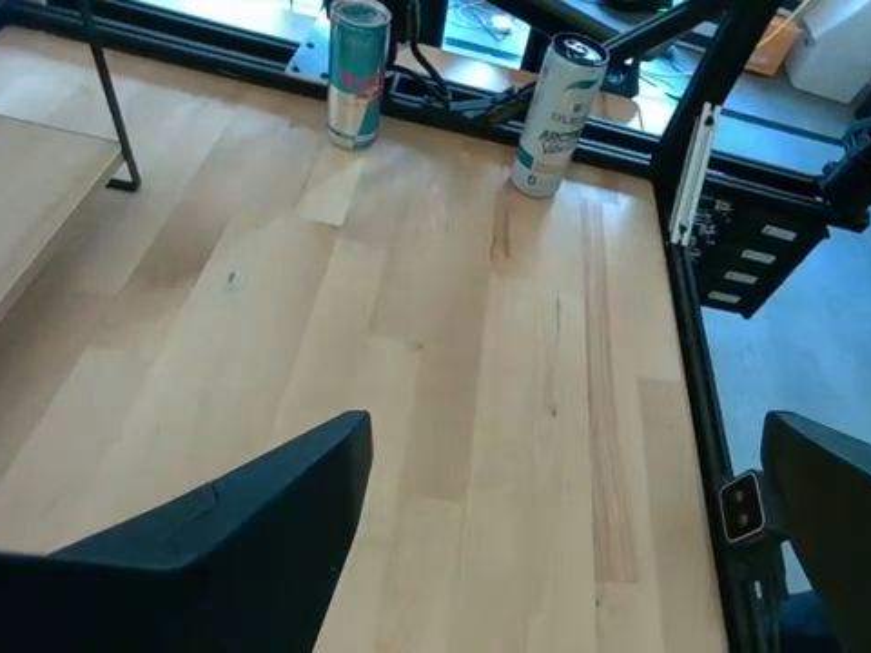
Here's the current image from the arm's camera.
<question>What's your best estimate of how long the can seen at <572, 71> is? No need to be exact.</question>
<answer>16 cm</answer>
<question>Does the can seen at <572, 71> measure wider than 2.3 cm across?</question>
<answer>yes</answer>
